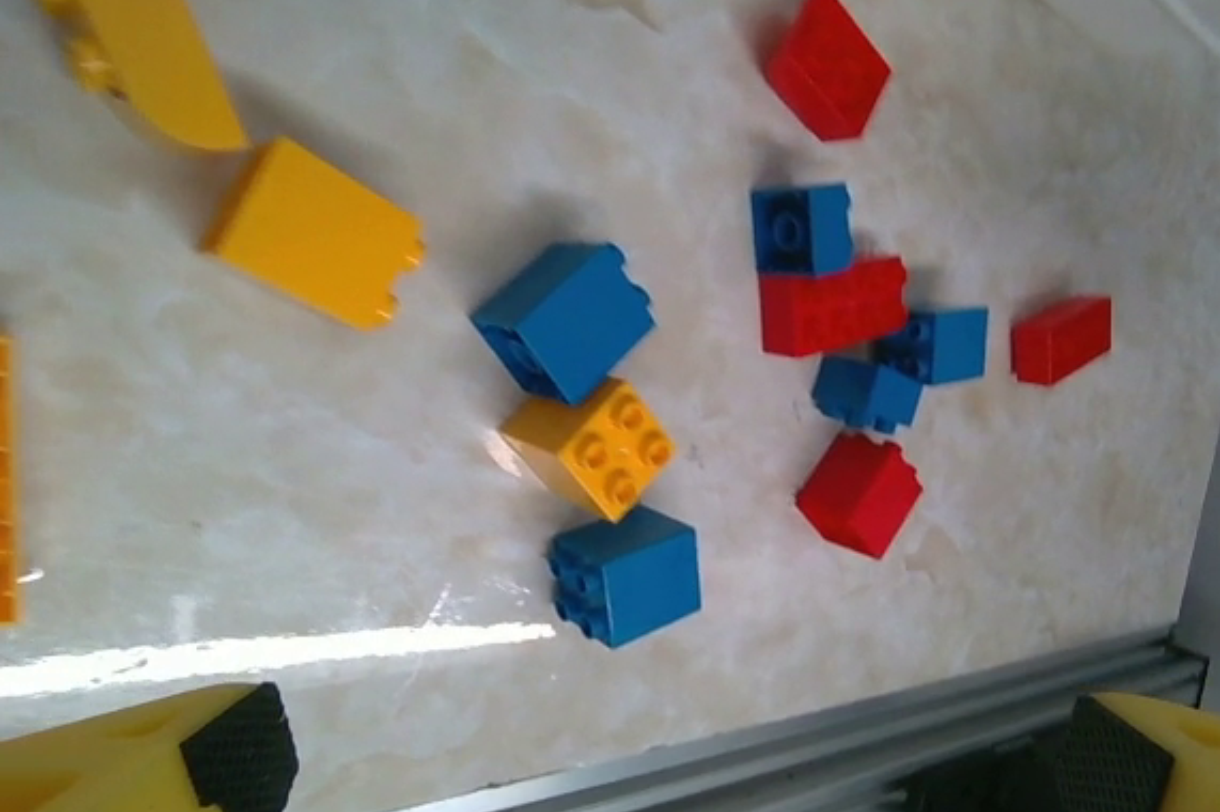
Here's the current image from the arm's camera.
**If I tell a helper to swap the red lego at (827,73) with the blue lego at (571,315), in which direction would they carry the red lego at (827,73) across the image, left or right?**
left

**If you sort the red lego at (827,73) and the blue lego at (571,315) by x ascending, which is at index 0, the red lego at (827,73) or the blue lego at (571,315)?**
the blue lego

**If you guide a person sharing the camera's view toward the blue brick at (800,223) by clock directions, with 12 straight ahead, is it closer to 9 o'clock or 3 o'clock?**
3 o'clock

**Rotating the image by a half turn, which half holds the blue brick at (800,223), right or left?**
left

